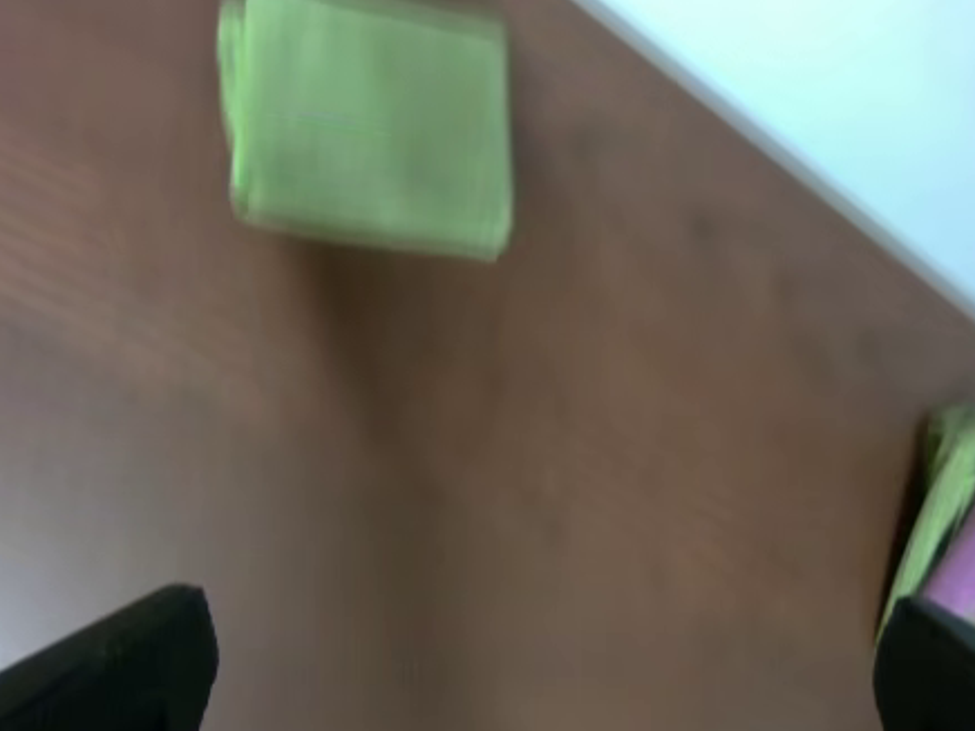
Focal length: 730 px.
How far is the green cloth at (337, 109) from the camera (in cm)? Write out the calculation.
Real size ≈ 15.6 cm
Edge pixels: (222, 97), (509, 129)
Apparent size = √((509 − 222)² + (129 − 97)²) = 289 px
Distance from the camera = focal length × real size ÷ apparent size = 730 × 15.6 ÷ 289 = 39.4 cm
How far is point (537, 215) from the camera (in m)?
0.465
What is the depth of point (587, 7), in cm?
50.3
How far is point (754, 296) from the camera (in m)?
0.554
